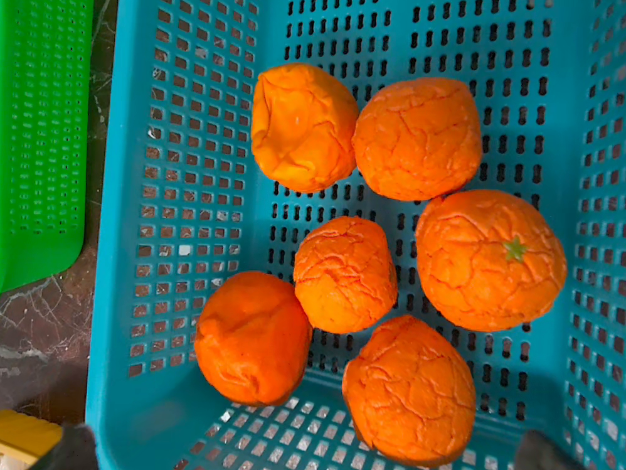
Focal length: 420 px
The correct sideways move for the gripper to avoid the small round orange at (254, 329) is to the right.
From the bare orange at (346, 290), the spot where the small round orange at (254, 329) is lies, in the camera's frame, 4.8 cm left, 2.3 cm down and 1.5 cm forward.
